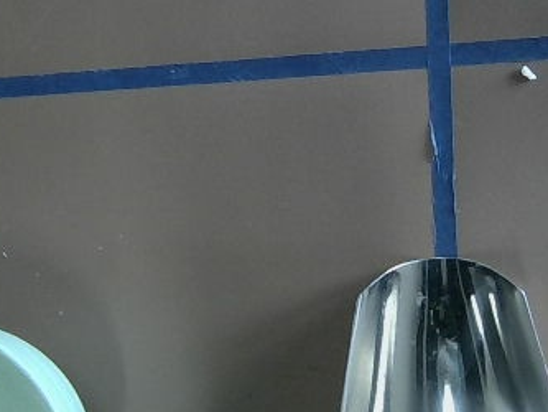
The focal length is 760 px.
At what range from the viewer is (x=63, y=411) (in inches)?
13.76

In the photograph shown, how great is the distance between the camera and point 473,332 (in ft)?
1.049

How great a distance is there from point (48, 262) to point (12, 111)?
76 millimetres

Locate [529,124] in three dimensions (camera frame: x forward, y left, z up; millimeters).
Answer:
(322, -111, 36)

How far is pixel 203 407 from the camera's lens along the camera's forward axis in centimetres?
36.2

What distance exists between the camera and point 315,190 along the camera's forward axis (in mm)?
347

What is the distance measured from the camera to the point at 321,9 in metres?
0.343

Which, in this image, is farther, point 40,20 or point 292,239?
point 40,20

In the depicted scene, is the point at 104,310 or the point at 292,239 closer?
the point at 292,239

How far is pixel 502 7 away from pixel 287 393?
0.651 ft

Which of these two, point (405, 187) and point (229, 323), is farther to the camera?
point (229, 323)

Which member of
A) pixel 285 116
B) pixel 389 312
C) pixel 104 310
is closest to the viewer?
pixel 389 312

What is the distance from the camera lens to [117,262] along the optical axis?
37.1cm

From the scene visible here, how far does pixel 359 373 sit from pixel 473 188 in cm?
9.4

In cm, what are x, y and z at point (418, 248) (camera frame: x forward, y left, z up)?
(33.5, -6.5, -1.9)

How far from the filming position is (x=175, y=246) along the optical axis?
36.4cm

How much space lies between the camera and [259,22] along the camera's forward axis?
1.151 ft

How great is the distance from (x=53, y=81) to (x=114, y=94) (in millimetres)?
32

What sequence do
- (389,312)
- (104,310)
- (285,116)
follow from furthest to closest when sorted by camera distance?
(104,310) > (285,116) > (389,312)

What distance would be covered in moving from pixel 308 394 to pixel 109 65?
7.11 inches

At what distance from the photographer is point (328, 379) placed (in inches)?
13.68

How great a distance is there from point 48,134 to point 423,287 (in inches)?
7.62

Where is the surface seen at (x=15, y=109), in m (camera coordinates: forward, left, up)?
(0.382, 0.124, 0.047)
